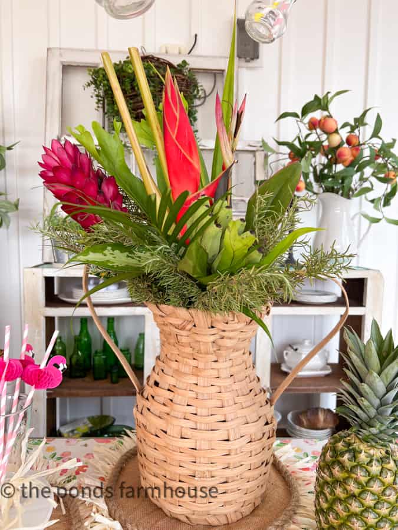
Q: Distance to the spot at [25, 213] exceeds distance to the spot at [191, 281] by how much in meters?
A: 1.29
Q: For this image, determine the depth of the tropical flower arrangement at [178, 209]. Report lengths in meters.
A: 0.94
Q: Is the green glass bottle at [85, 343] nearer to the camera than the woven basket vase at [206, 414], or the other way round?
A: woven basket vase
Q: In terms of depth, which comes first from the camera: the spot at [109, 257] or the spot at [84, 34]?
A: spot at [109, 257]
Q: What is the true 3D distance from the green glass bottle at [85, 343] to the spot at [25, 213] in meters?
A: 0.49
